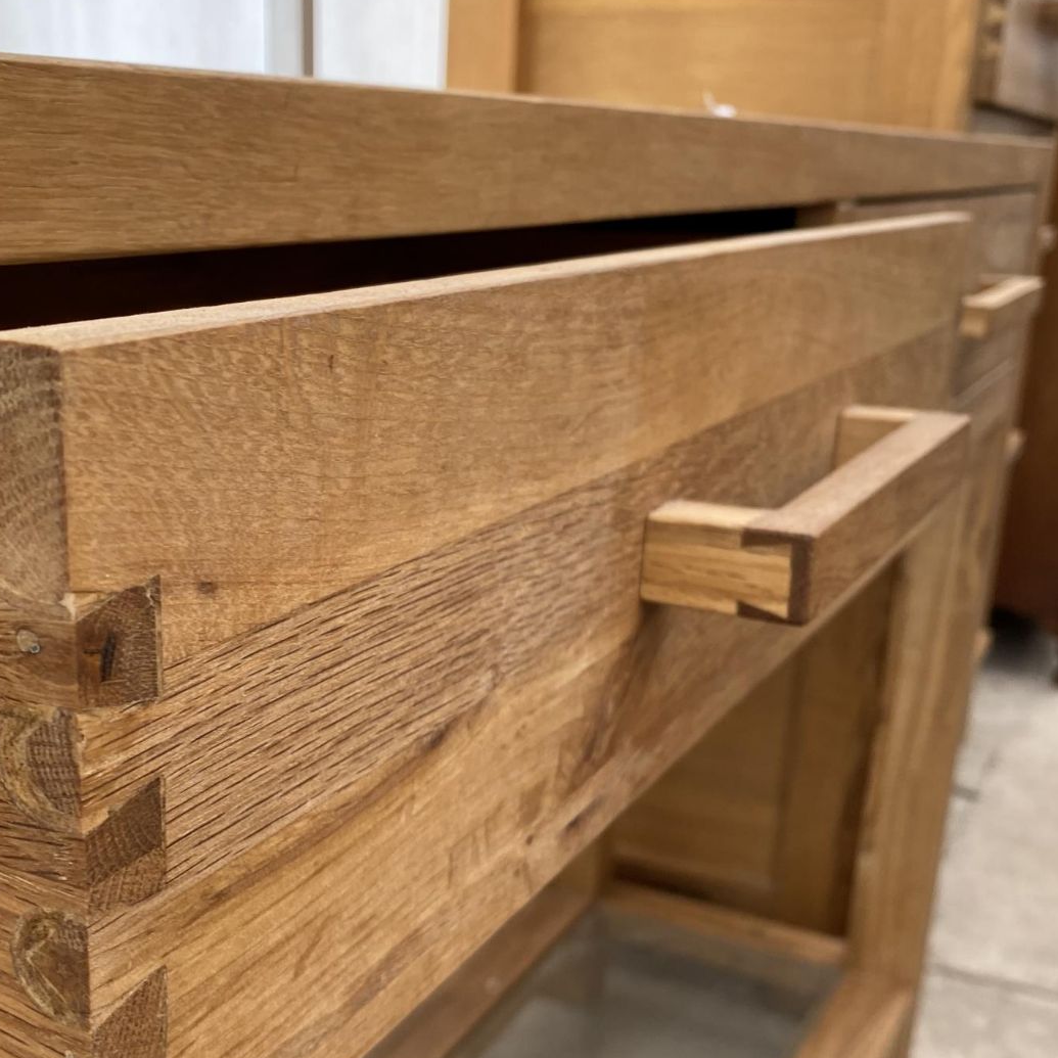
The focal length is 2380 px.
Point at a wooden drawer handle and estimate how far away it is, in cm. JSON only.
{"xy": [808, 524], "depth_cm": 64.1}
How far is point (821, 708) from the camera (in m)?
1.38
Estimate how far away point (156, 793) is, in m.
0.46
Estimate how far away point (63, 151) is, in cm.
51.2
